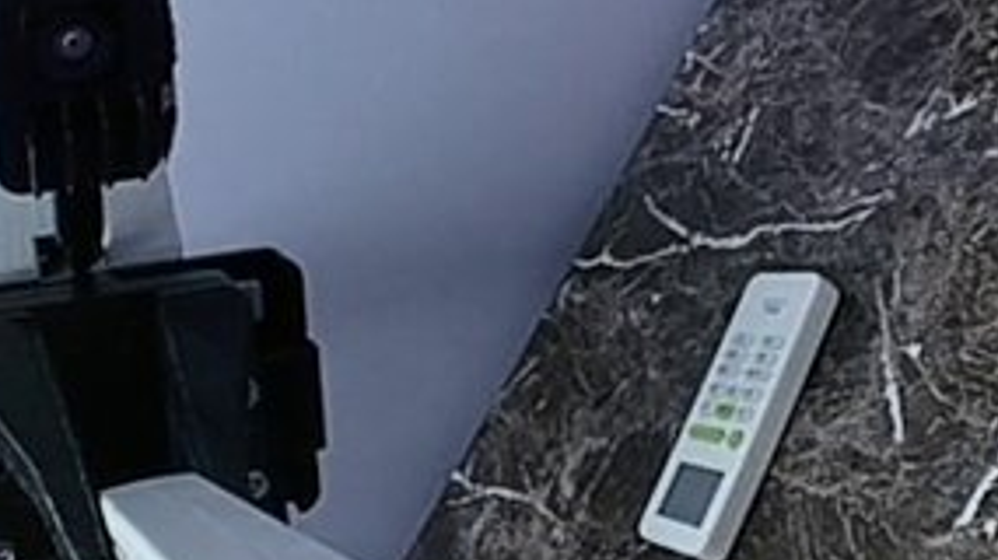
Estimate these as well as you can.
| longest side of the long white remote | 135 mm |
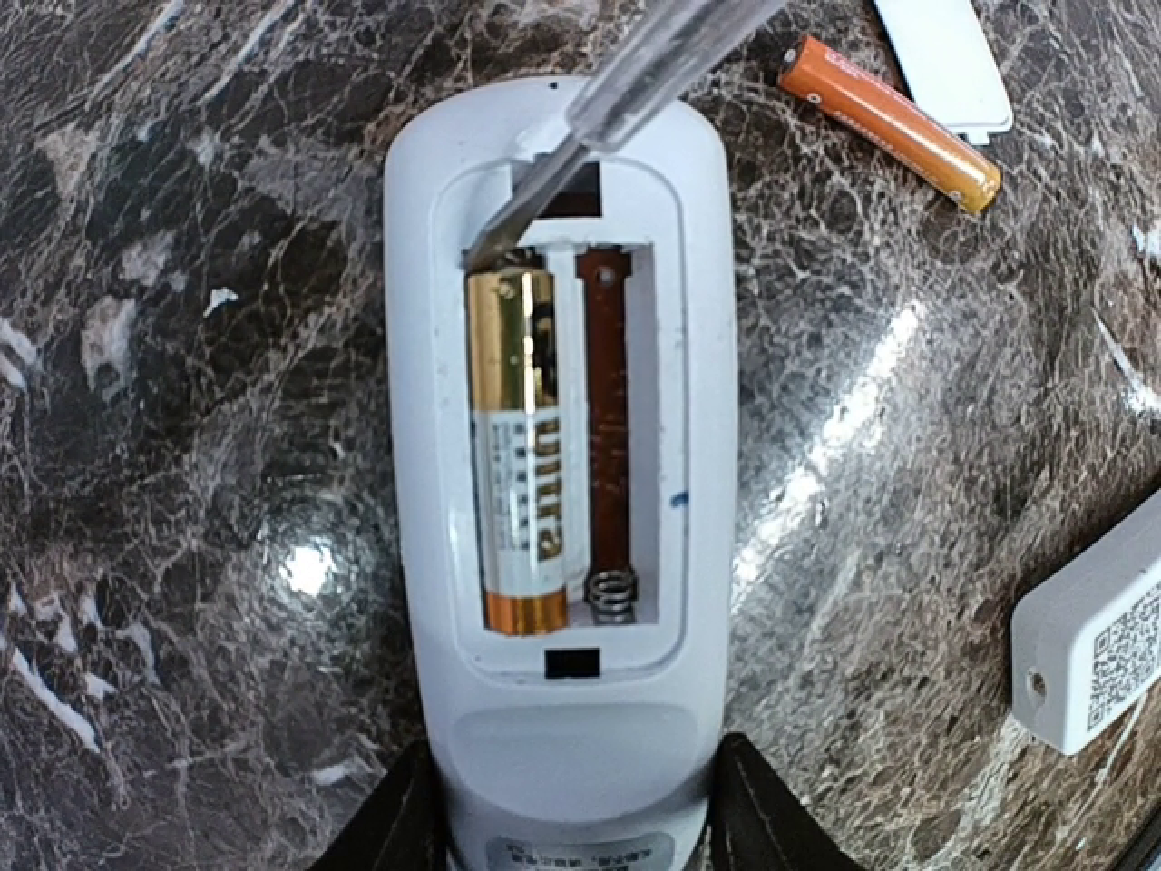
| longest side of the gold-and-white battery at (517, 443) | 42 mm |
